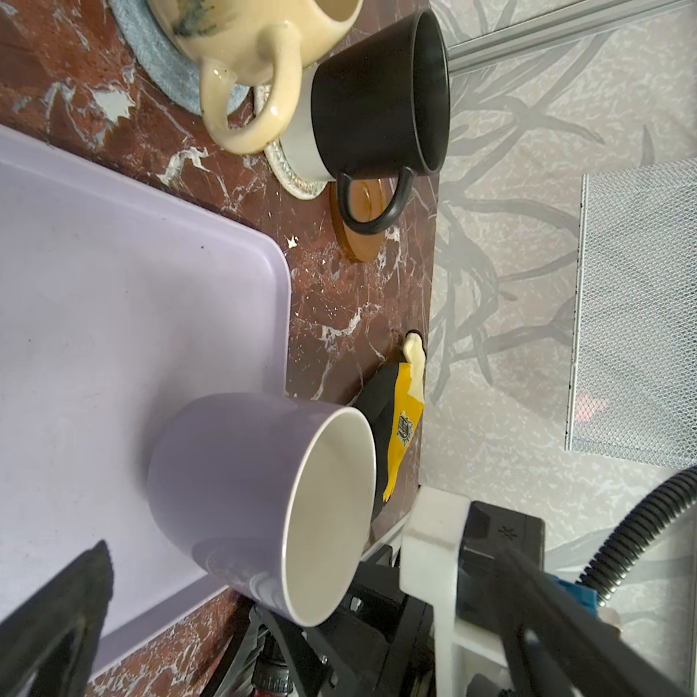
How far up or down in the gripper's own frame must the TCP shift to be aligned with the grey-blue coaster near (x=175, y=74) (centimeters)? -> up 11.6 cm
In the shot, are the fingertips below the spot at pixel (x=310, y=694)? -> no
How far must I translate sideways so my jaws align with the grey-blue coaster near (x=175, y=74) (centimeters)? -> left 6.4 cm
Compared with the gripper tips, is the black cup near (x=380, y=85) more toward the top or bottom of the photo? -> top
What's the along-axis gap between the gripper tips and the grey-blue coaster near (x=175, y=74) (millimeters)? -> 191 mm
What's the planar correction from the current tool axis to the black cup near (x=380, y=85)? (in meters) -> right 0.051 m / up 0.113 m
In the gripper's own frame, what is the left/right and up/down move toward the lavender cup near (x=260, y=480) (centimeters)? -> left 1.4 cm / down 2.5 cm
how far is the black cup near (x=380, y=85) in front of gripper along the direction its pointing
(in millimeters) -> 211 mm
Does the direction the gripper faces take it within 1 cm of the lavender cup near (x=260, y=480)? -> no
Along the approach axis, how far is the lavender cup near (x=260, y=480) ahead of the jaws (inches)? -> 2.1 in
